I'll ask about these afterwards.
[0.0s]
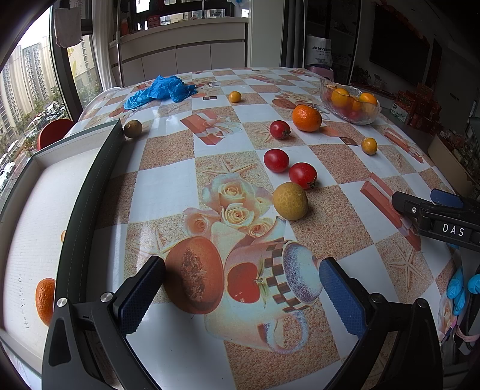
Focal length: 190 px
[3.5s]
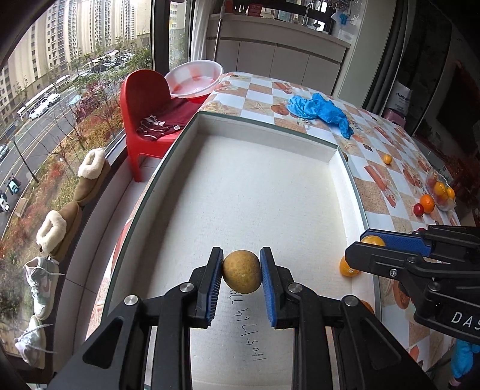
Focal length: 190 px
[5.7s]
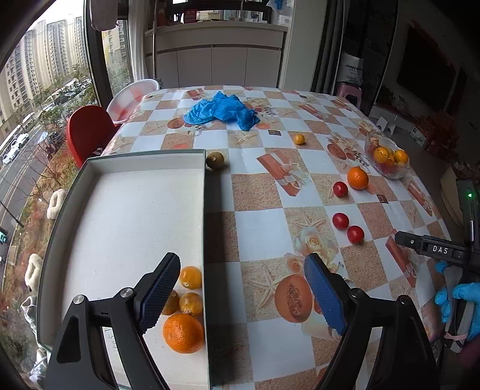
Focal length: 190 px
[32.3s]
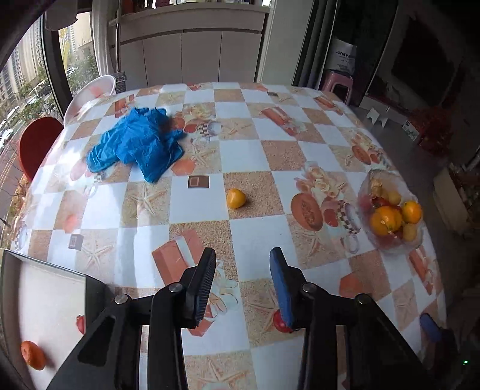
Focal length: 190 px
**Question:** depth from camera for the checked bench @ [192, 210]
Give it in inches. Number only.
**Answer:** 7.7

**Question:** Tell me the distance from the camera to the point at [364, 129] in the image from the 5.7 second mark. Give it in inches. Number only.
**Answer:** 16.9

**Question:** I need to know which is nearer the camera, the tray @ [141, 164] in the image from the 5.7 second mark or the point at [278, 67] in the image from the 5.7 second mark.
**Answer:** tray @ [141, 164] in the image from the 5.7 second mark

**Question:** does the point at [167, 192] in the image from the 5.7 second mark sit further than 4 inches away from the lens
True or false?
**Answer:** True

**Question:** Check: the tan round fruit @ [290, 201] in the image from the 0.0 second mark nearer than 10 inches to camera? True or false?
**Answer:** True

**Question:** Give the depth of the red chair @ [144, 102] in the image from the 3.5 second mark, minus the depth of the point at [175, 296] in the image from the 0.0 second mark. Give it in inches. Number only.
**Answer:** 21.5

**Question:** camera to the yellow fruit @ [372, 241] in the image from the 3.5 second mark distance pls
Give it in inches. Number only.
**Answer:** 4.1

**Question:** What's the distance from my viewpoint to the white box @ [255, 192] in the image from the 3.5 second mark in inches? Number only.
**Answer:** 7.8

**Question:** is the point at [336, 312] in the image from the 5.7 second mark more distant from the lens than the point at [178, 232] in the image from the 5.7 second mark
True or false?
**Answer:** False

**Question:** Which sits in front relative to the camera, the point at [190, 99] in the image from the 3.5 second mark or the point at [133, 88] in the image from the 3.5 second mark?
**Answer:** point at [133, 88] in the image from the 3.5 second mark

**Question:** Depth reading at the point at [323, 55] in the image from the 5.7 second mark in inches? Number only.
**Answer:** 40.9

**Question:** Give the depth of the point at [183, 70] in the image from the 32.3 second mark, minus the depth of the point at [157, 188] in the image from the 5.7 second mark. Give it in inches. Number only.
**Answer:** 32.8

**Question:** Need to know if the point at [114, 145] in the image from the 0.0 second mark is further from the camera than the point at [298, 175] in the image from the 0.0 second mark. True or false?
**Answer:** True

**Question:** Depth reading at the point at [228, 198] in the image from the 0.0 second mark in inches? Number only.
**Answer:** 5.8

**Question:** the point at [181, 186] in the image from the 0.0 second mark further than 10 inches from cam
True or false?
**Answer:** False

